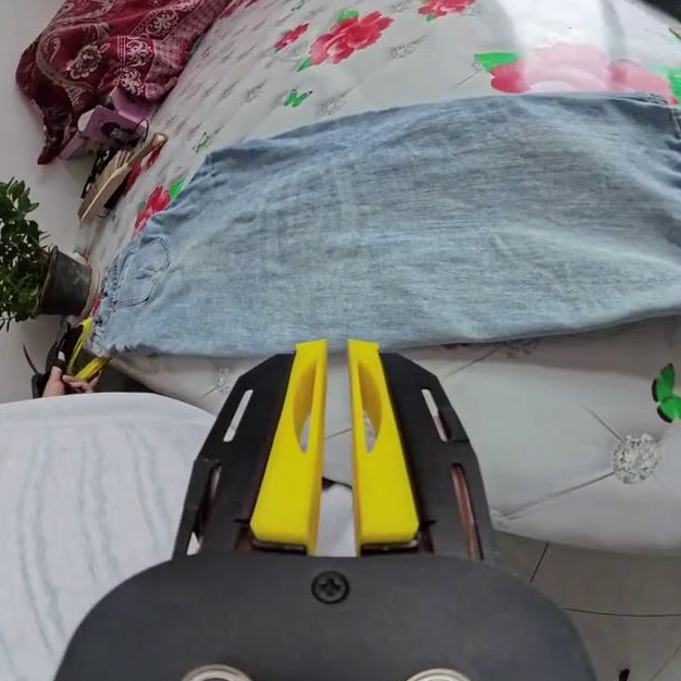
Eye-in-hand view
distance from camera to the spot at pixel x=396, y=159 (inches)? -> 9.0
At what distance from the camera does the spot at pixel x=555, y=351 appear (inches)? -> 6.6
Which one's nearer, the spot at pixel x=391, y=100 or the spot at pixel x=111, y=159? -> spot at pixel x=391, y=100
Which is farther away in this picture, the spot at pixel x=294, y=279 or the spot at pixel x=482, y=222? -> spot at pixel x=294, y=279
